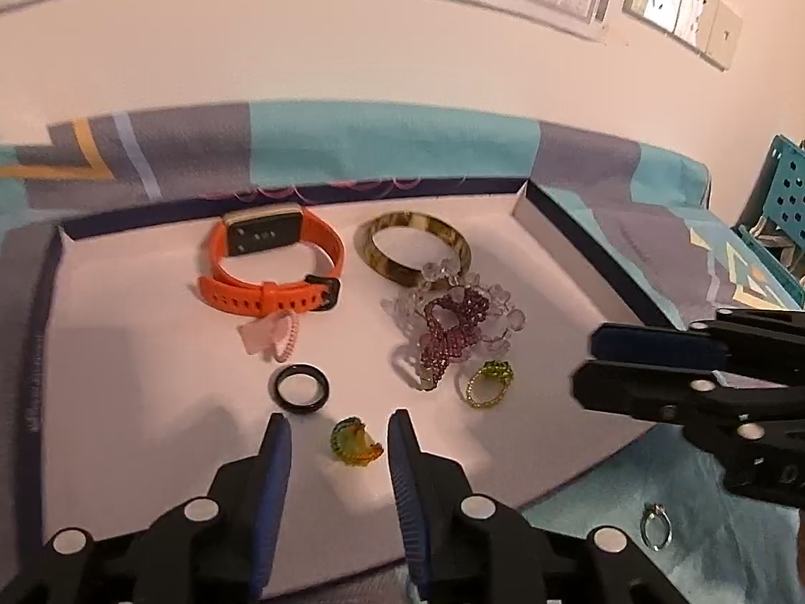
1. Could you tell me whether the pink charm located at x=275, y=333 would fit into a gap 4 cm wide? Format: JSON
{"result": true}
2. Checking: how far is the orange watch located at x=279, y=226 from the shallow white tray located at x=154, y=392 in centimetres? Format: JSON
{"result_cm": 10.6}
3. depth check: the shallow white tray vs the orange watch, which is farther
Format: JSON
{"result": "orange watch"}
